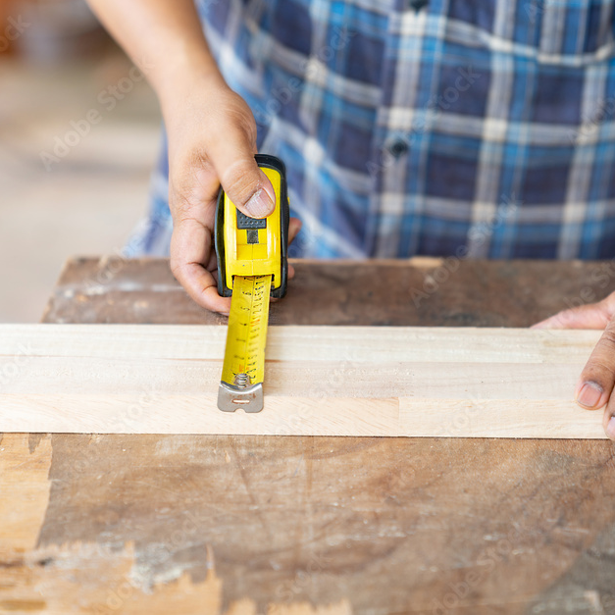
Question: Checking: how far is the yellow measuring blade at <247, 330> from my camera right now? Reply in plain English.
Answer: The camera is separated from the yellow measuring blade at <247, 330> by 0.634 m.

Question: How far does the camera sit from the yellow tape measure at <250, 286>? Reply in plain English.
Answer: The distance from the camera to the yellow tape measure at <250, 286> is 0.664 m.

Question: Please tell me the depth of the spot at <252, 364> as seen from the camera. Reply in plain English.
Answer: The distance between the camera and the spot at <252, 364> comes out to 0.612 m.

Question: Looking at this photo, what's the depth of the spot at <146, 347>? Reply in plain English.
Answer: The image puts the spot at <146, 347> at a depth of 0.630 m.

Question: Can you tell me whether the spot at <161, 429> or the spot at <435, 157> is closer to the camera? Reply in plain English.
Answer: Of the spot at <435, 157> and the spot at <161, 429>, the one nearer the lens is the spot at <161, 429>.

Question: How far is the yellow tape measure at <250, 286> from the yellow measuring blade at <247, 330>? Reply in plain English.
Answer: A string stretched from the yellow tape measure at <250, 286> to the yellow measuring blade at <247, 330> would measure 0.037 m.

